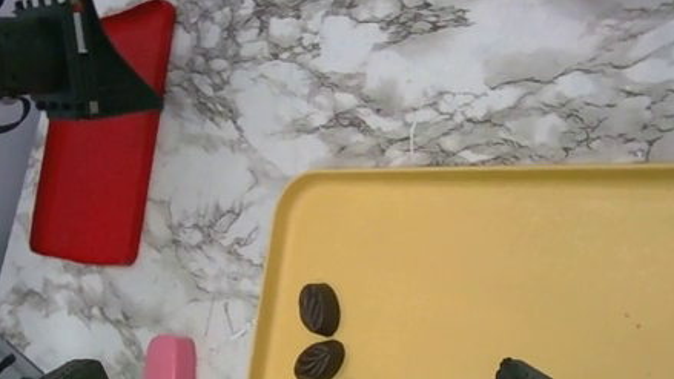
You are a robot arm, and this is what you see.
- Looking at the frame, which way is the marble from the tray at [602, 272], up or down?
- Up.
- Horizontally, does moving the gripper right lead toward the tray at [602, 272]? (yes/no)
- Yes.
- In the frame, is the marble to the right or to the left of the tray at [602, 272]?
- Left.
